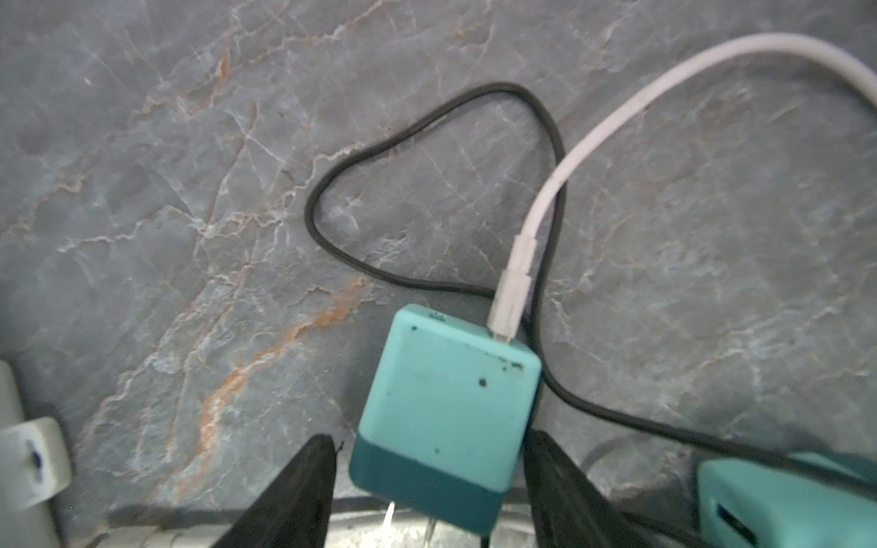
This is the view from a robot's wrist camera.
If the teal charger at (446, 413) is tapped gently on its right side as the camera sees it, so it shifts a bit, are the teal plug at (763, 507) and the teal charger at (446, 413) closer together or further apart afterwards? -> further apart
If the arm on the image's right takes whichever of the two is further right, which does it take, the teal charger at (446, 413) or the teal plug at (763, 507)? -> the teal plug
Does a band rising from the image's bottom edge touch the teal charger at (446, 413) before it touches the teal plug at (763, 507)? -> no
